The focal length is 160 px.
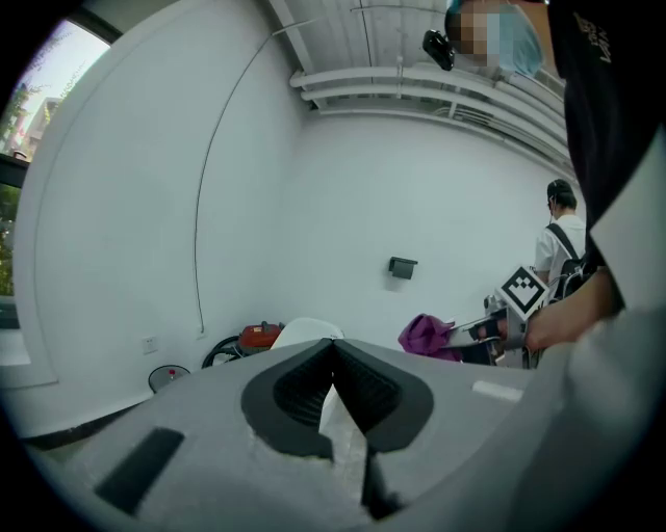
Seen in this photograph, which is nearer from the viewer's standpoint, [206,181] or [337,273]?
[206,181]

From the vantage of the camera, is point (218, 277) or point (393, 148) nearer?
point (218, 277)

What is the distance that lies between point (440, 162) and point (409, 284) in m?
1.08

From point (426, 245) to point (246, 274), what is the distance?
4.541 feet

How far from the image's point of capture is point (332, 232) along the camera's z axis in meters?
1.24

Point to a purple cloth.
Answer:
[427, 336]

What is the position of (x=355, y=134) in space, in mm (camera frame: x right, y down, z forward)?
(209, -1246, 1257)

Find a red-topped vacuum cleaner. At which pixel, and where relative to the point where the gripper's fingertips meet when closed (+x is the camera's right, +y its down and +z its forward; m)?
[260, 336], offset (-0.507, 0.450, 0.845)

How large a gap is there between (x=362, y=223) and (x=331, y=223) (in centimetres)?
25.2

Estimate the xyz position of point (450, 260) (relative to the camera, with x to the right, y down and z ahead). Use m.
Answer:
(0.864, -0.018, 1.007)

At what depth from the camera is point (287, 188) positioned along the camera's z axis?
1379 millimetres

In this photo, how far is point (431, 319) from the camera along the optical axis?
0.21 metres

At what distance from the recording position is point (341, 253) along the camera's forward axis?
121.5 cm

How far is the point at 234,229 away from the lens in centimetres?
94.4

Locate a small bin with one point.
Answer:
[168,375]

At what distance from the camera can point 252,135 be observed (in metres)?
0.85

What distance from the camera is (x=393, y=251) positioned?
111.8 centimetres

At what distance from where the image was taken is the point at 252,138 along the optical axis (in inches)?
33.86

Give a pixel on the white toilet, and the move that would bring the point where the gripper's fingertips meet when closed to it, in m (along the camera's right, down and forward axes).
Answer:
(307, 328), offset (-0.166, 0.345, 0.780)

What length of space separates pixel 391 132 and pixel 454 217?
979 millimetres

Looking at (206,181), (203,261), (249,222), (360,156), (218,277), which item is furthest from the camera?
(360,156)

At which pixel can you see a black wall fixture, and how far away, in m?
(403, 267), 1.014 m
